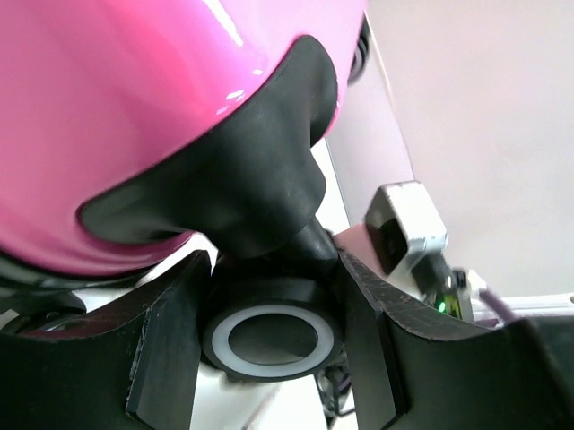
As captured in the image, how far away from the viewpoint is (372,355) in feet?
0.295

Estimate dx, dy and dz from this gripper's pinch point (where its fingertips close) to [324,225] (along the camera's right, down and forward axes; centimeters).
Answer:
(7.1, -0.6, 50.9)

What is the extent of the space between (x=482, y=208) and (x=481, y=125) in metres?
0.168

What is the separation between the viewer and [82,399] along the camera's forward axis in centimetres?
5.9

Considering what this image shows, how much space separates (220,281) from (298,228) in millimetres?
40

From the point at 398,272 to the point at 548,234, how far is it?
2.184 ft

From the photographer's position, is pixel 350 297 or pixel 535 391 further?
pixel 350 297

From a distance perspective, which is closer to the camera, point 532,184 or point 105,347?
point 105,347

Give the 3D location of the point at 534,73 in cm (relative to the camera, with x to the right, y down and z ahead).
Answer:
(45.0, -27.0, 63.6)

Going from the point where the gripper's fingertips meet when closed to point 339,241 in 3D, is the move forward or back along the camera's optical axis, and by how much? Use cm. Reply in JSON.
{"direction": "forward", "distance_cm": 7.7}

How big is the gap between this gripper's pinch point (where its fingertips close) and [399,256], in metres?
0.075

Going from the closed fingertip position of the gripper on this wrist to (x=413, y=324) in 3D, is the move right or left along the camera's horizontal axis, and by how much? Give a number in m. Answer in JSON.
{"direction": "right", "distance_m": 0.031}

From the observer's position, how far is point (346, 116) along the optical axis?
31.65 inches

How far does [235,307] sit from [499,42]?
29.96 inches

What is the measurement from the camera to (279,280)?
12.1 cm

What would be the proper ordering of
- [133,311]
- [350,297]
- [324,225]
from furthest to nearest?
[324,225] → [350,297] → [133,311]

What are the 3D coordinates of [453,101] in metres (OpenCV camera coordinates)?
(0.332, -0.240, 0.705)

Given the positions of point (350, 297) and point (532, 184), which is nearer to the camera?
point (350, 297)

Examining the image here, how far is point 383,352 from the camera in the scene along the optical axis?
7.9 cm

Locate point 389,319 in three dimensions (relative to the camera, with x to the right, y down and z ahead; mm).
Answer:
(22, 22, 77)

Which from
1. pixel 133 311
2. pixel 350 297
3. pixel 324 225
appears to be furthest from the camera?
pixel 324 225

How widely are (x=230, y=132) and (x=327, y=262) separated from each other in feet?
0.228

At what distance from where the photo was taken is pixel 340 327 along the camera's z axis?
0.409 ft

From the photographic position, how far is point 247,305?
118 millimetres

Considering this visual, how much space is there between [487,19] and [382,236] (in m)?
0.668

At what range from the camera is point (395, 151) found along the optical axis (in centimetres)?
77.6

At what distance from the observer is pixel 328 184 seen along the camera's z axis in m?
0.721
